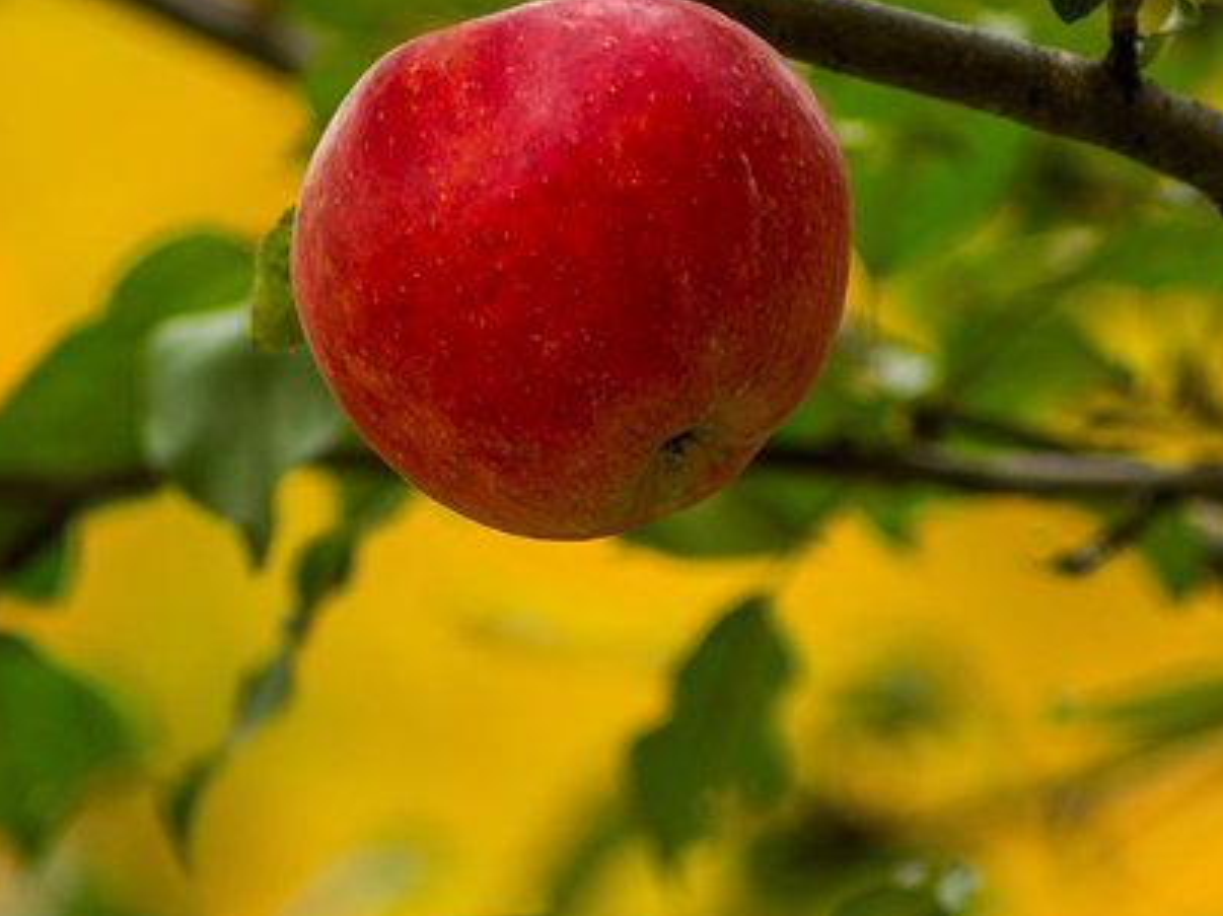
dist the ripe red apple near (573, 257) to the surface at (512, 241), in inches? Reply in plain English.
Around 0.3 inches, point to point.
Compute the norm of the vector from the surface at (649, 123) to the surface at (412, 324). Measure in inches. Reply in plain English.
About 1.6 inches.
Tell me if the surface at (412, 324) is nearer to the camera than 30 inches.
Yep.
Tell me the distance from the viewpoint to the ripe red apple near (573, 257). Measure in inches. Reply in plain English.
21.6 inches, roughly.
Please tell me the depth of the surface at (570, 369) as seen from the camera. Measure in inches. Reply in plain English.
The depth is 21.7 inches.
